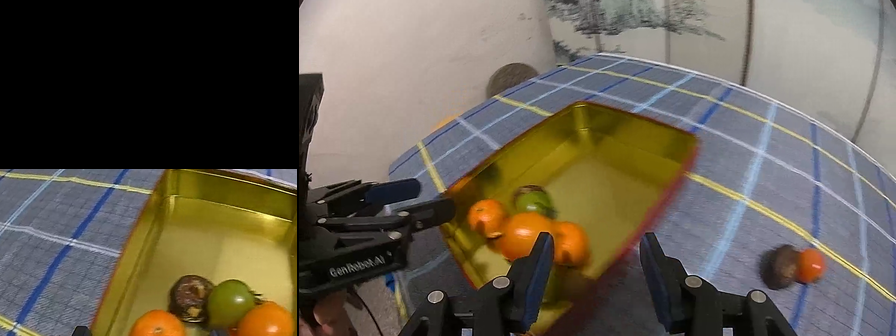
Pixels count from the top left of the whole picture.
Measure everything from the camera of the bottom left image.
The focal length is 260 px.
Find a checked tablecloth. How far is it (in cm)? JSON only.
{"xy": [22, 232], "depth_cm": 28.3}
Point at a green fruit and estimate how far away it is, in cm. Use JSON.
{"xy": [231, 301], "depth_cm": 17.3}
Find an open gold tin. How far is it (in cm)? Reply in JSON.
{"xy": [233, 206], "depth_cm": 30.1}
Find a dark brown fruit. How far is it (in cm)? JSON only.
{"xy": [191, 297], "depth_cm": 19.8}
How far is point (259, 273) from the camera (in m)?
0.24
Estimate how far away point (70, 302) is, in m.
0.22
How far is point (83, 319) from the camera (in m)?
0.21
